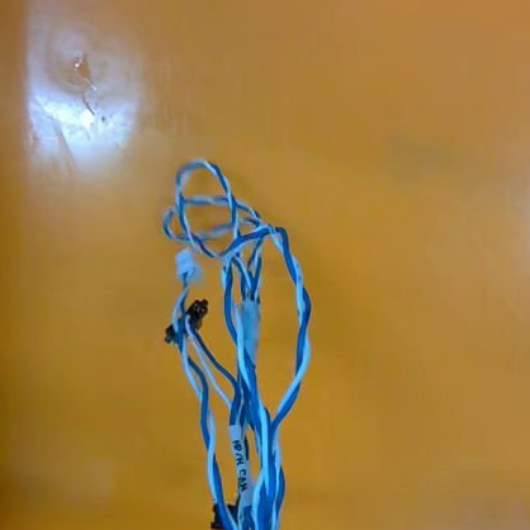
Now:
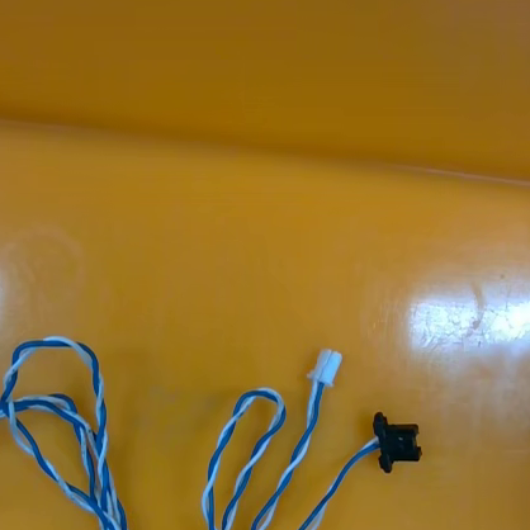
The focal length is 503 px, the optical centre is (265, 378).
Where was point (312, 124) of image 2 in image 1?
out of view
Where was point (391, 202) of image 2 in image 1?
out of view
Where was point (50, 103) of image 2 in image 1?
out of view
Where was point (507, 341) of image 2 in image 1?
out of view
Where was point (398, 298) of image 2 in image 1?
out of view
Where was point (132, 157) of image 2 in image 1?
out of view
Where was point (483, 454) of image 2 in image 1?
out of view
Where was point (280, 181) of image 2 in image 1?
out of view
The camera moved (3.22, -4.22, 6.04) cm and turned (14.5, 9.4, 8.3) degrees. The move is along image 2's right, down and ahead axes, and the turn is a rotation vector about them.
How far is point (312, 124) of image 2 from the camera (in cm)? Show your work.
Match in image 1: out of view, so can't triangulate
Depth ≈ 11.1 cm
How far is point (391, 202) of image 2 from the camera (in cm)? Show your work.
Match in image 1: out of view, so can't triangulate
Depth ≈ 12.8 cm
